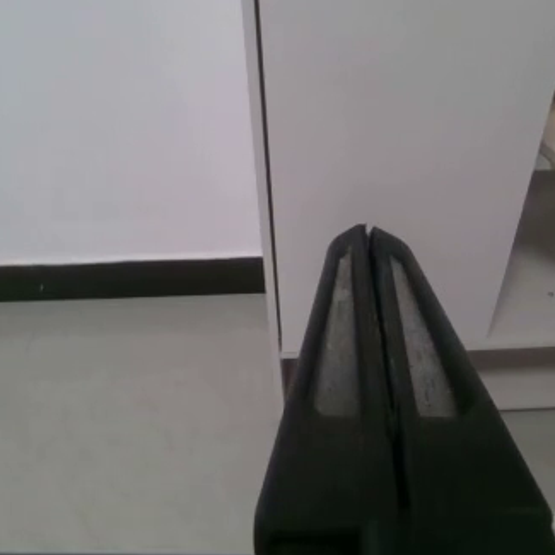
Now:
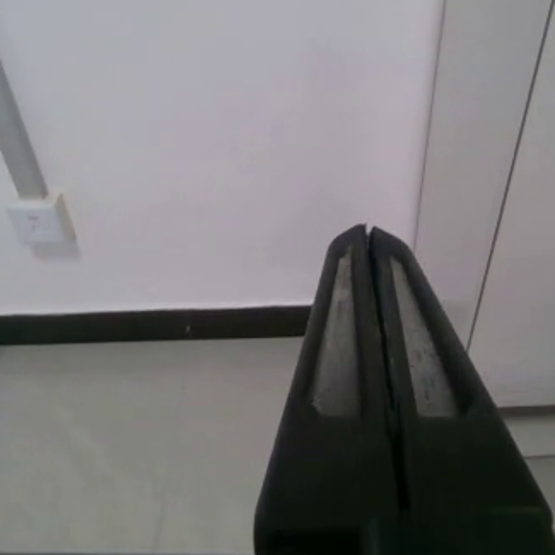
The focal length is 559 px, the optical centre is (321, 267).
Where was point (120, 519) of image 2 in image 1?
out of view
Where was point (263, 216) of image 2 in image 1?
[93, 155]
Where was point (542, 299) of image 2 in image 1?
[337, 215]
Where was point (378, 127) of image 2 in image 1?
[199, 49]
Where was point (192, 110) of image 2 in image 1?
out of view
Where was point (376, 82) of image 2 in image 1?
out of view
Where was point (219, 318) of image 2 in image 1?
[65, 274]
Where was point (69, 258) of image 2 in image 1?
out of view
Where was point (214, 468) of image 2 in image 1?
[34, 431]
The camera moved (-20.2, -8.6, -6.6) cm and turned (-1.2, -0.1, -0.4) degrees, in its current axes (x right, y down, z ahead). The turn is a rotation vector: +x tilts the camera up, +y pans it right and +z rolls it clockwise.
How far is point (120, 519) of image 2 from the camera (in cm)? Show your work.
Match in image 1: out of view, so can't triangulate
Estimated depth ≈ 68.9 cm
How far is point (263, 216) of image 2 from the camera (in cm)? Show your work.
Match in image 1: (93, 155)
Lens distortion: small
Without the rotation = (93, 155) rotated by (1.2, 0.1, 0.4) degrees = (94, 141)
Disparity in x = 94 − 263 = -169 px
Pixels from centre = 94 − 321 = -227 px
Depth = (focal length × move right − pixels from centre × move ahead) / disparity = (559 × (-20.2) − (-227) × (-6.6)) / (-169) = (-11291.8 − 1498.2) / (-169) = -12790 / (-169) = 75.7 cm
